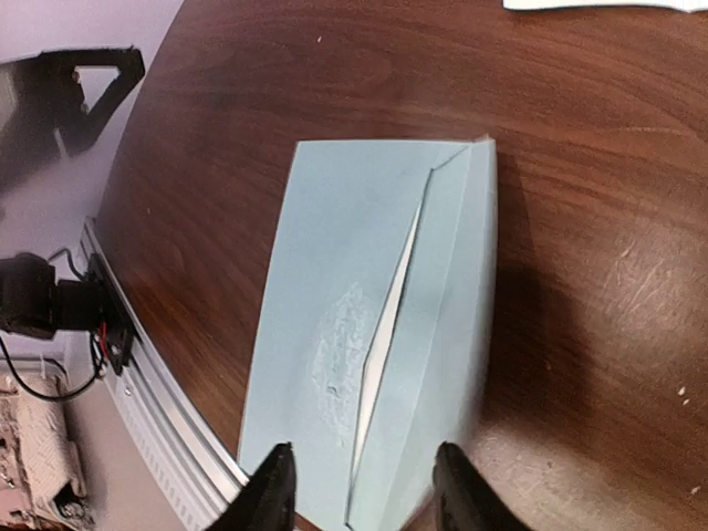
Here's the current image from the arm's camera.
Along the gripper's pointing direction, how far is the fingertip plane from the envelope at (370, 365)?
7.9 centimeters
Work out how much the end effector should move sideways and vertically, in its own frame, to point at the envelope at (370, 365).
0.3 centimeters right, then 2.9 centimeters down
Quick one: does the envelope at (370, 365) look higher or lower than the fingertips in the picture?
higher
